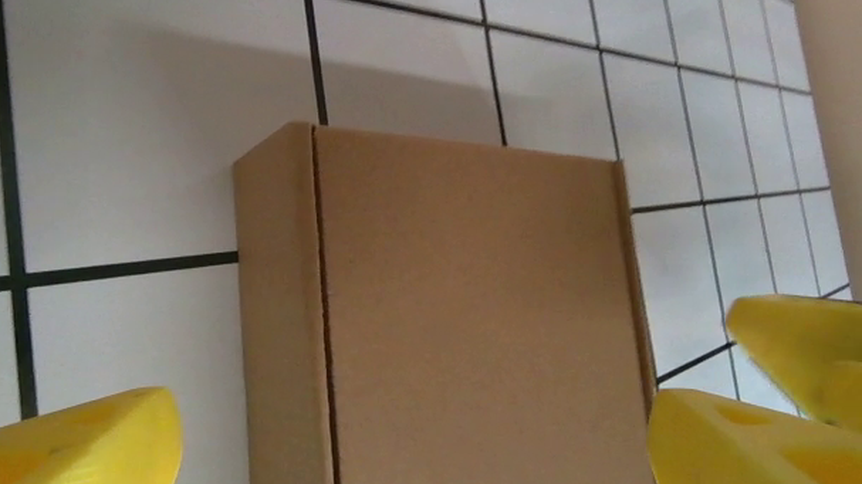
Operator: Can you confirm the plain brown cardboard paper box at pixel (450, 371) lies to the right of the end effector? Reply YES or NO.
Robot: YES
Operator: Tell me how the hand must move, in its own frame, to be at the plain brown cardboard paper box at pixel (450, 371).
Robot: right: 0.012 m, down: 0.045 m and forward: 0.060 m
